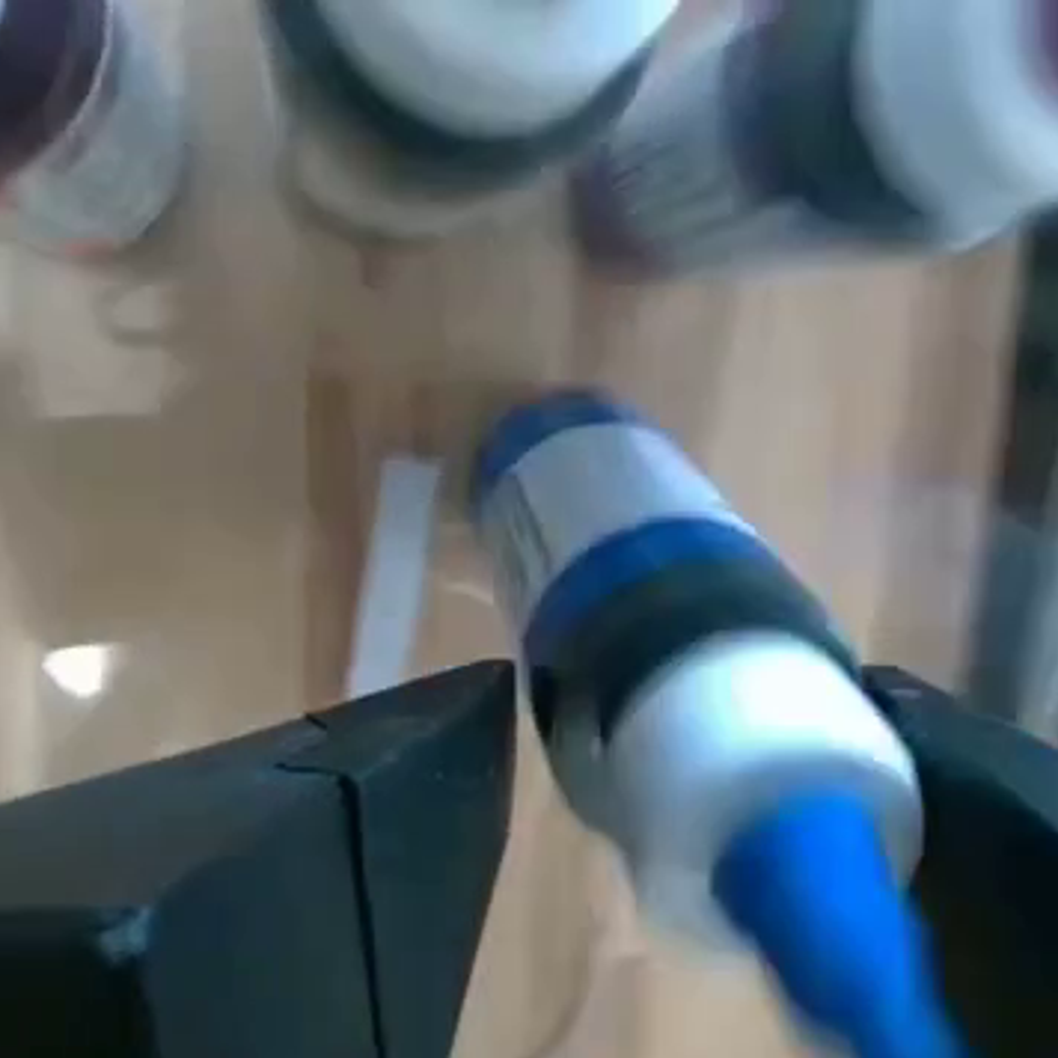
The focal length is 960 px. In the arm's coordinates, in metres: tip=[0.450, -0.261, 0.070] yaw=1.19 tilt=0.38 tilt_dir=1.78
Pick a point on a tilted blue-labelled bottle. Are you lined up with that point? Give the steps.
Tilted blue-labelled bottle: at (649, 670)
Spot straight below the gripper: (548, 586)
Error right in the picture: about -0.015 m (measured parallel to the ground, though from here the point appears right of the landing spot)
Error up in the picture: about 0.011 m (measured parallel to the ground, though from here the point appears below the landing spot)
Picture right, in the arm's axes = (cos(yaw), sin(yaw)) = (cos(1.19), sin(1.19)) = (0.372, 0.928)
Picture up, in the arm's axes = (-sin(yaw), cos(yaw)) = (-0.928, 0.372)
Move = error right * picture right + error up * picture up = -0.015 * (0.372, 0.928) + 0.011 * (-0.928, 0.372) = (-0.016, -0.010) m
Target = tip + move = (0.450, -0.261) + (-0.016, -0.010) = (0.434, -0.271) m
Distance to move = sqrt((-0.016)^2 + (-0.010)^2) = 0.019 m
Lined up (within 0.02 m)? 0.019 < 0.02, so yes
